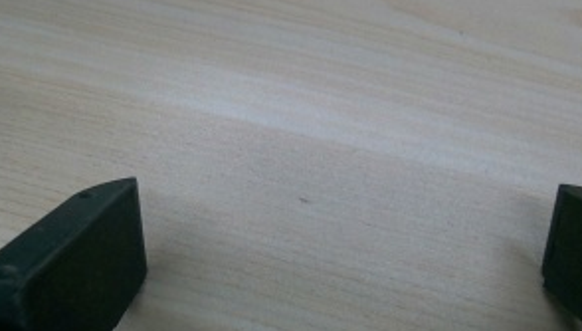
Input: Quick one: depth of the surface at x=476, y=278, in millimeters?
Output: 65 millimeters.
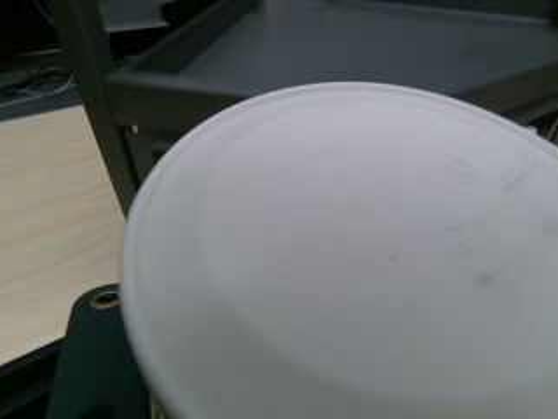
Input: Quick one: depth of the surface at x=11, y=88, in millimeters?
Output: 1986 millimeters.
